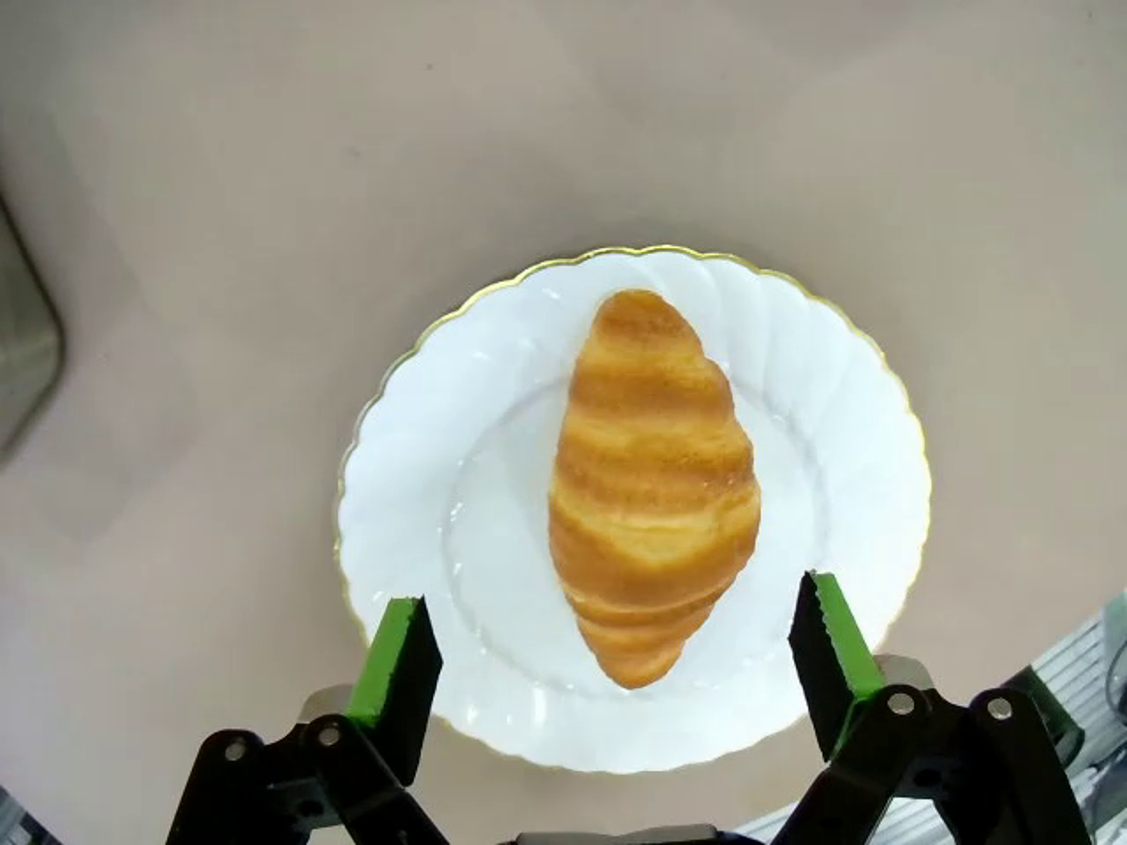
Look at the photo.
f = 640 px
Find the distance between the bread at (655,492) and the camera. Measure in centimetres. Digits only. 18.1
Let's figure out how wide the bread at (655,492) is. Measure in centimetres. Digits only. 6.5
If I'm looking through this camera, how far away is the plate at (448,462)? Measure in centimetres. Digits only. 21.7
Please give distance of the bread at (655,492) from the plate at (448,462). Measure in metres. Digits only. 0.076
